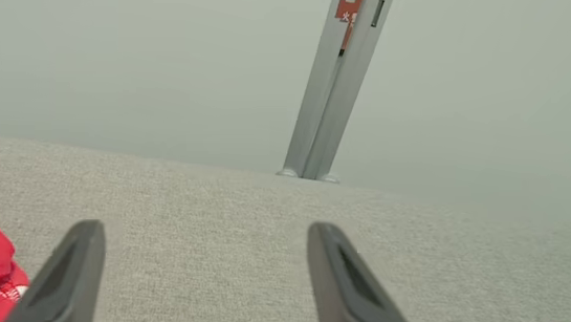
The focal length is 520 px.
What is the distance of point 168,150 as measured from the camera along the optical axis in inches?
29.82

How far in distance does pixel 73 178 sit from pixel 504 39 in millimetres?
639

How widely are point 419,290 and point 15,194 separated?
0.281 meters

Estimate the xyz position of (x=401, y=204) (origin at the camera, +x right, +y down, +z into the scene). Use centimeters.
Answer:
(10.3, 4.0, 48.7)

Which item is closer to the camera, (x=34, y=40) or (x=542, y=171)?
(x=34, y=40)

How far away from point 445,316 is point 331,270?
0.269 m

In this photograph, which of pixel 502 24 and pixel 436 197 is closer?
pixel 502 24

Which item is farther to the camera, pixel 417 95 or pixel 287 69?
pixel 417 95

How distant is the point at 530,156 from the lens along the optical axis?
2.884ft

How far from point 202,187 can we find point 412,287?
173mm

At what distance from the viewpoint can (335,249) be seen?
3.81 inches

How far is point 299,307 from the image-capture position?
0.298 m

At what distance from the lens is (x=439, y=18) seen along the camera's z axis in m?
0.751

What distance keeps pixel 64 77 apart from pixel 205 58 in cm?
19.8

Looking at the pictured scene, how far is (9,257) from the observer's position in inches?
9.66

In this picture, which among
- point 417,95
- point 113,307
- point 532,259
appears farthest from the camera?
point 417,95

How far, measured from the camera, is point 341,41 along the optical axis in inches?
29.17

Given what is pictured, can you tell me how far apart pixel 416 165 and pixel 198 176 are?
49.8cm

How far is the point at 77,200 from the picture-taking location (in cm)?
33.9

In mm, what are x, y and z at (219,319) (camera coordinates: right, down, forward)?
(-35, 86, 272)

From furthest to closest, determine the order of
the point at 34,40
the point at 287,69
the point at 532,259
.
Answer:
1. the point at 287,69
2. the point at 34,40
3. the point at 532,259

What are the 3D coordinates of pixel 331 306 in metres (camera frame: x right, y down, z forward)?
(0.008, 0.025, 0.088)

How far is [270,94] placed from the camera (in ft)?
2.468
